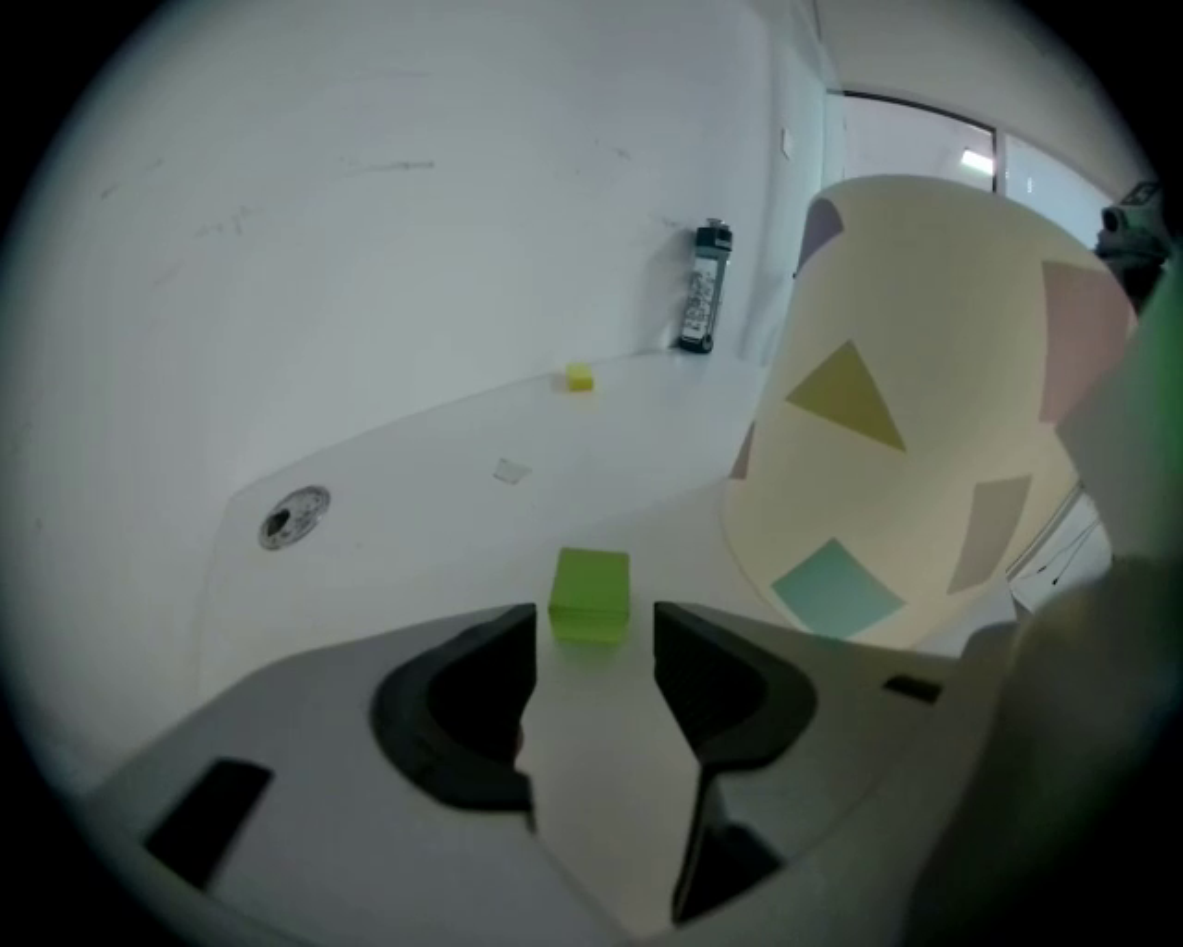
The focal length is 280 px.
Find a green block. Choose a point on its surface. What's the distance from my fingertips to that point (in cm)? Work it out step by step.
Where the fingertips would meet: pixel (613, 598), depth ≈ 11.0 cm
Green block: pixel (588, 594), depth ≈ 10.8 cm
Ahead = object depth − fingertip depth = 10.8 − 11.0 = -0.2 cm
Right of the fingertips ≈ -1.0 cm
Down from the fingertips ≈ -0.3 cm
Distance = √(ahead² + right² + down²) = √((-0.2)² + (-1.0)² + (-0.3)²) = 1.1 cm
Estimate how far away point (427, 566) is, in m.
0.14
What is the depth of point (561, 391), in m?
0.33
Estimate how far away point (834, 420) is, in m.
0.09
